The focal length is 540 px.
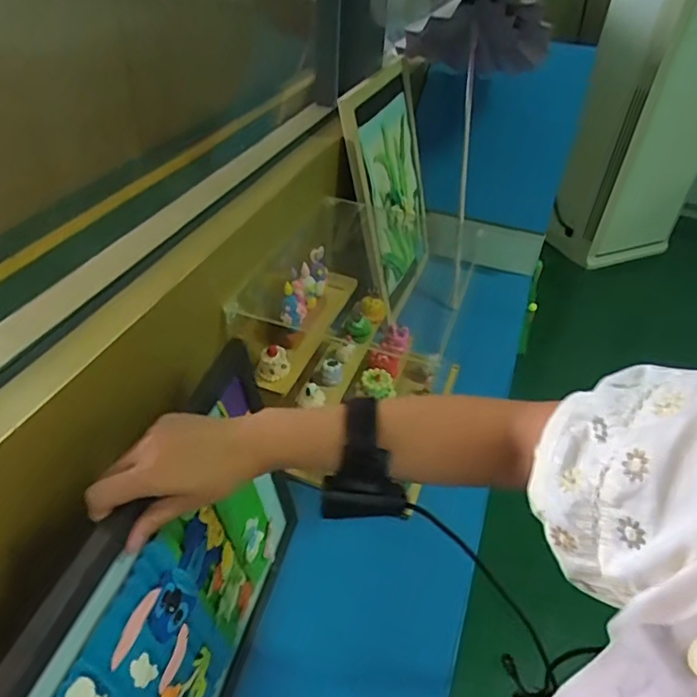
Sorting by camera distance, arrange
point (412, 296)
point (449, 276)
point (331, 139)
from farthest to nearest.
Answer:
point (449, 276) > point (412, 296) > point (331, 139)

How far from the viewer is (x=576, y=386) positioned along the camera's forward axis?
8.610 feet

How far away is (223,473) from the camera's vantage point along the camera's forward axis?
0.394 m

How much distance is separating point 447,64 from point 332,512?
0.995 meters

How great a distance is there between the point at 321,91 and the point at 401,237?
307mm

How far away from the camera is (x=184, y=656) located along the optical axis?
1.512 ft

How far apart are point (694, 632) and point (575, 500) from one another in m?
0.096

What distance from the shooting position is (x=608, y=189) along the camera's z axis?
2300 millimetres

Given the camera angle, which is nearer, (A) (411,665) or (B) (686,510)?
(B) (686,510)

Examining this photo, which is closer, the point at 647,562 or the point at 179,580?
the point at 647,562

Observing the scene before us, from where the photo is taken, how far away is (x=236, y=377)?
0.547 metres

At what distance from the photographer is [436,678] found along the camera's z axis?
0.582 m

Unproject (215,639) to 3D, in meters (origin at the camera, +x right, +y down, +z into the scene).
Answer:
(-0.124, 0.271, 0.503)

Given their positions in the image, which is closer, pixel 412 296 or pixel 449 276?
pixel 412 296

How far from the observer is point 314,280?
2.505ft

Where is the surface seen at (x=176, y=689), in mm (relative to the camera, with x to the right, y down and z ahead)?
(-143, 284, 450)

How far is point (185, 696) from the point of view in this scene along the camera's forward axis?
46.3cm

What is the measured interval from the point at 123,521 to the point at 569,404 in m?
0.319

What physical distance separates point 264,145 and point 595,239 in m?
2.102

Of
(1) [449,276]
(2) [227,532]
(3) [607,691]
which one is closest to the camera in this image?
(3) [607,691]

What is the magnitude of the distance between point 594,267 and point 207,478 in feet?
8.107

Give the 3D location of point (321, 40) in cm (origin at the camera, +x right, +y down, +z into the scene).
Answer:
(-4.4, -50.8, 89.3)

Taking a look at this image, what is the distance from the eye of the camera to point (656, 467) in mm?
259
